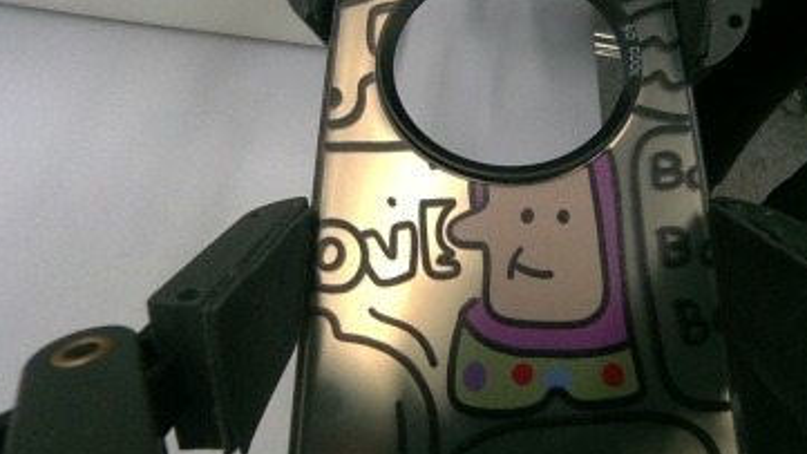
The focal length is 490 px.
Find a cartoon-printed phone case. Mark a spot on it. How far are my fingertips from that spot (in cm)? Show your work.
Where the fingertips would meet: at (497, 227), depth ≈ 11.4 cm
Cartoon-printed phone case: at (513, 336), depth ≈ 8.0 cm
Forward = object depth - fingertip depth = 8.0 - 11.4 = -3.4 cm
Right of the fingertips ≈ 0.0 cm
Down from the fingertips ≈ 1.6 cm
Distance = √(forward² + right² + down²) = √((-3.4)² + 0.0² + 1.6²) = 3.8 cm
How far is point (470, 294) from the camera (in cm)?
8.2
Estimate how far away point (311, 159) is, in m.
0.230
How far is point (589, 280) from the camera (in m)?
0.082
